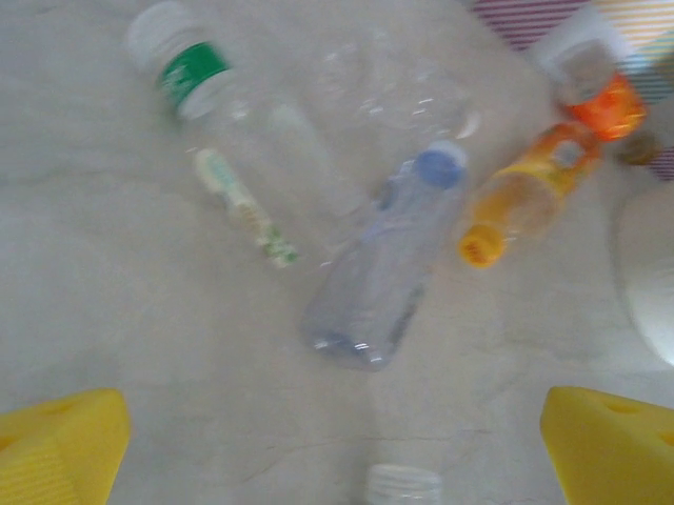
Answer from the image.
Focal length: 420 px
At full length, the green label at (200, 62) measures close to 4 centimetres.
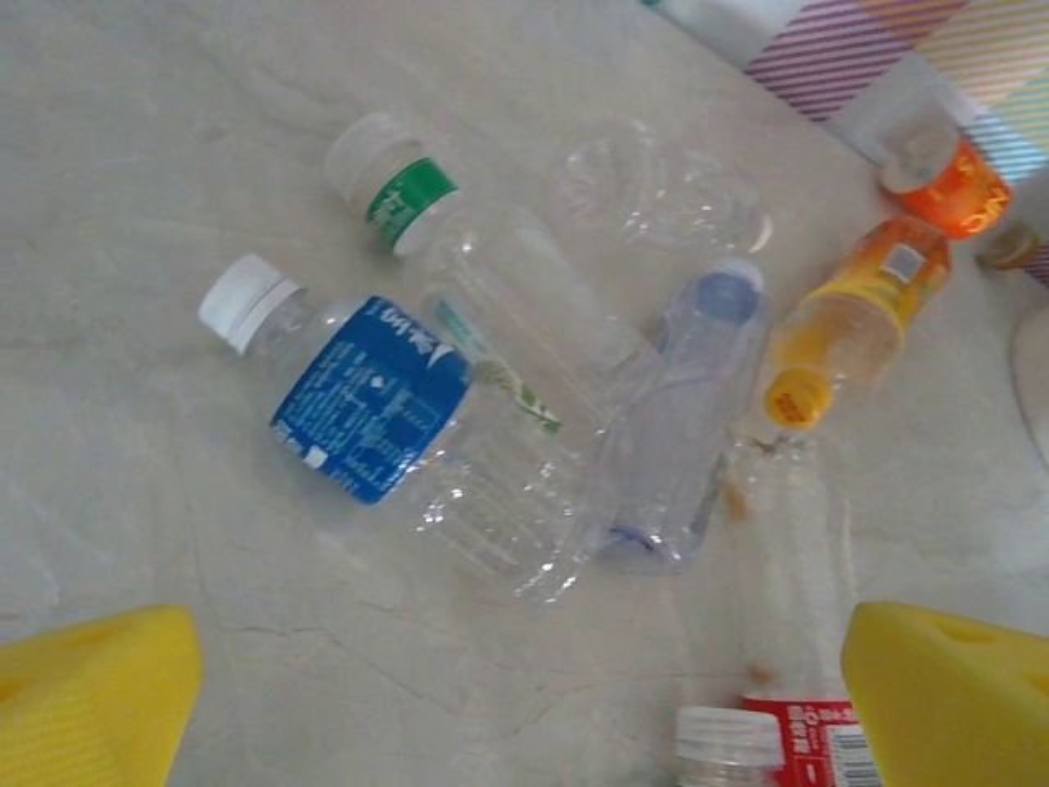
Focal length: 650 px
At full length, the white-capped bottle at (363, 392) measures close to 16 centimetres.
